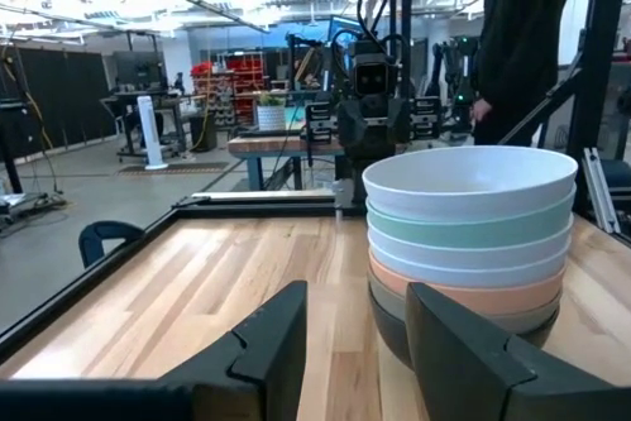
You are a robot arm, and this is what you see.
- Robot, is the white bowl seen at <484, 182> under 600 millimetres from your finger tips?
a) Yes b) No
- a)
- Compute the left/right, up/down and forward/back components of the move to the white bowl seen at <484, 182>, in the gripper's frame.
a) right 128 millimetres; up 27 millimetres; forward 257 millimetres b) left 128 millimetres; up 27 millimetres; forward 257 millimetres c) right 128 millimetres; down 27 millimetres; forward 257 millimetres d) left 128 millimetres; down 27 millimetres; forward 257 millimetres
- c)
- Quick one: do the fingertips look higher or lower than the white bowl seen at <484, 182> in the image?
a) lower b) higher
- a)
